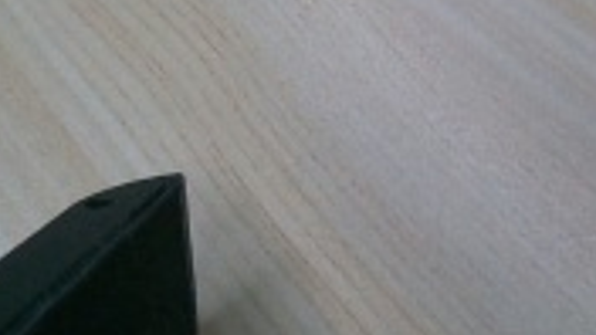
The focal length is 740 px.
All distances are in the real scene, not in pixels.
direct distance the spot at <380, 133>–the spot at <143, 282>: 4.9 centimeters
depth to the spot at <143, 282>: 7.4 centimeters
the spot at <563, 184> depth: 10.2 centimeters
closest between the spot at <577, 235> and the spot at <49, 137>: The spot at <577, 235>
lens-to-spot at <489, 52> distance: 11.4 centimeters
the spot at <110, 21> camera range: 13.1 centimeters
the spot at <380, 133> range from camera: 11.2 centimeters
